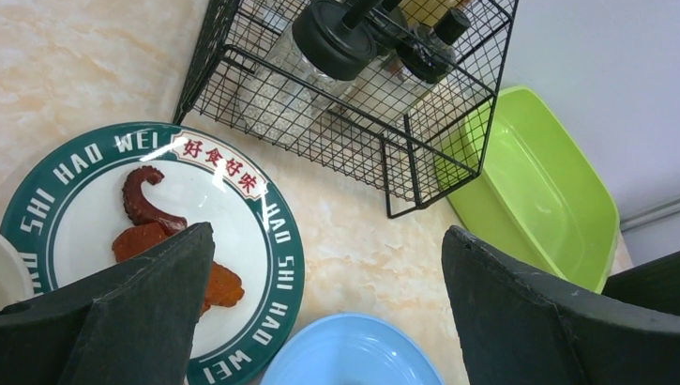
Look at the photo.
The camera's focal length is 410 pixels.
**Question:** How far off is the green-rimmed plate at 69,211 from whoever took this picture?
**Answer:** ~0.253 m

**Question:** Tell me the distance between the spot at 143,87 and the green-rimmed plate at 69,211.
**Answer:** ~0.134 m

**Question:** camera to the spot at 143,87 distance pls
**Answer:** ~0.339 m

**Question:** I need the actual distance from the spot at 159,238 to the spot at 109,158, not the on-screen one.
**Answer:** ~0.073 m

